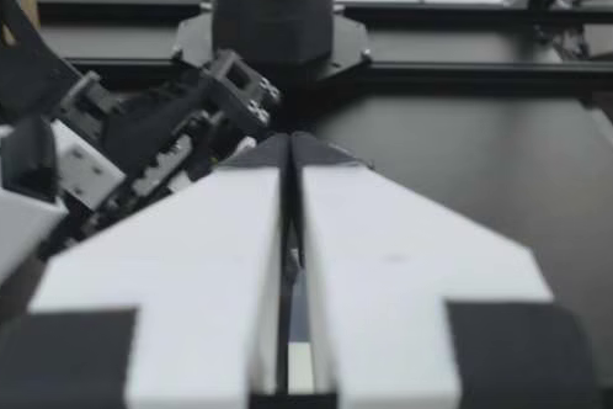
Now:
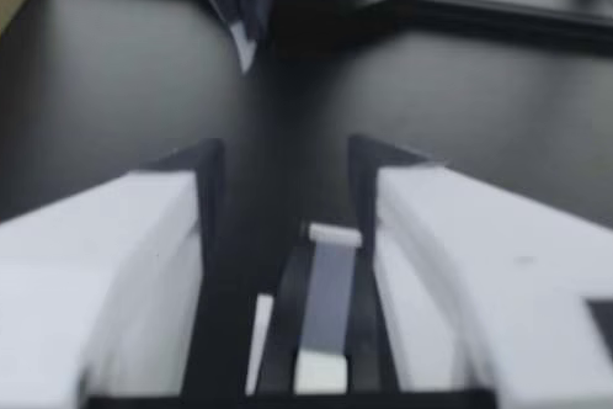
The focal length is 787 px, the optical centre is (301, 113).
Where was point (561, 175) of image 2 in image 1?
[514, 197]
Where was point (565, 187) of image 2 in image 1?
[518, 207]
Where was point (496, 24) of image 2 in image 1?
[445, 81]
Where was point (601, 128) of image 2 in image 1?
[545, 156]
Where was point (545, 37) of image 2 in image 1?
[489, 87]
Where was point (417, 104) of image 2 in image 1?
[382, 155]
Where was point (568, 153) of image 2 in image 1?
[518, 179]
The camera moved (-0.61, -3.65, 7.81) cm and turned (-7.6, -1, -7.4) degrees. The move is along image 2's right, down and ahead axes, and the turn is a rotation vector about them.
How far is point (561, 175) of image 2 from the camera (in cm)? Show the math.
Same point in image 1: (514, 197)
Lens distortion: small
Corrected for the turn = (514, 197) rotated by (7.6, 1, 7.4) degrees = (521, 120)
Disparity in y = 120 - 175 = -55 px
Pixels from centre = 120 - 113 = 7 px
Depth = (focal length * move down - pixels from centre * move ahead) / disparity = (787 * (-3.65) - 7 * 7.81) / (-55) = (-2872.55 - 54.67) / (-55) = -2927.22 / (-55) = 53.2 cm
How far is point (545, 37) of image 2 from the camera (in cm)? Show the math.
Same point in image 1: (489, 87)
Lens distortion: small
Corrected for the turn = (489, 87) rotated by (7.6, 1, 7.4) degrees = (514, 7)
Disparity in x = 514 - 545 = -31 px
Pixels from centre = 514 - 301 = 213 px
Depth = (focal length * move right - pixels from centre * move ahead) / disparity = (787 * (-0.61) - 213 * 7.81) / (-31) = (-480.07 - 1663.53) / (-31) = -2143.6 / (-31) = 69.1 cm
